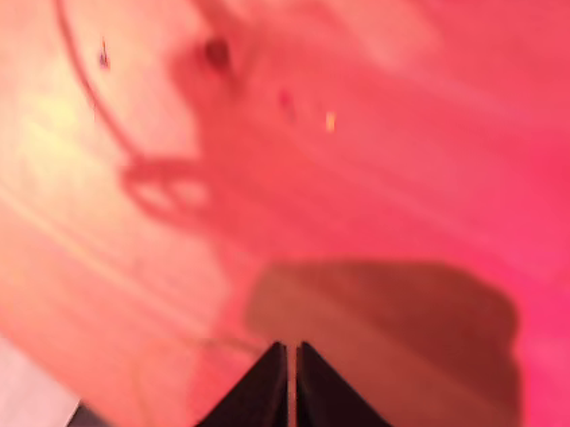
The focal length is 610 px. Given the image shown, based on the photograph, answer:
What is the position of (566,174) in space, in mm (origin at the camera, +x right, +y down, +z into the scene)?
(96, -13, 210)

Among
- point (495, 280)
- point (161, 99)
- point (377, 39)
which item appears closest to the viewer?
point (495, 280)

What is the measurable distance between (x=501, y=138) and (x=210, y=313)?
126 millimetres

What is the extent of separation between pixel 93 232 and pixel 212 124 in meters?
0.07

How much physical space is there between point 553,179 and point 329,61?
0.313 feet

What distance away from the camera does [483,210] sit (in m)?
0.22

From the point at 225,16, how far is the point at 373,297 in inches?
5.32

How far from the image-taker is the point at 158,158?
259 mm

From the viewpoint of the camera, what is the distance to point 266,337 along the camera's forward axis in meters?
0.23

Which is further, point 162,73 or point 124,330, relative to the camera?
point 162,73

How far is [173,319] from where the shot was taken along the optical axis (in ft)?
0.79

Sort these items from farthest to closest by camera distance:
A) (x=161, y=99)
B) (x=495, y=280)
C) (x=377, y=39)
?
(x=161, y=99)
(x=377, y=39)
(x=495, y=280)

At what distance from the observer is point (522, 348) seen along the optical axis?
20.3 centimetres

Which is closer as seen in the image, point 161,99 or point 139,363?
point 139,363

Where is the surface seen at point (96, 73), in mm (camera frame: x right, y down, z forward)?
(-85, -63, 277)

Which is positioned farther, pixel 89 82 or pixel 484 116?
pixel 89 82

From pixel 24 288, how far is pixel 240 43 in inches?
5.53

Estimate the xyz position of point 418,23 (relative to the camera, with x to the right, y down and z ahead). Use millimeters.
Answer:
(51, -73, 237)

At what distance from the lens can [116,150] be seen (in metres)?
0.27

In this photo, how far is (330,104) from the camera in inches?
9.49

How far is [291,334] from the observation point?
22.6cm

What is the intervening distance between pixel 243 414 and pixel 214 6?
210mm

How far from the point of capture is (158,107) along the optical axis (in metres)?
0.26
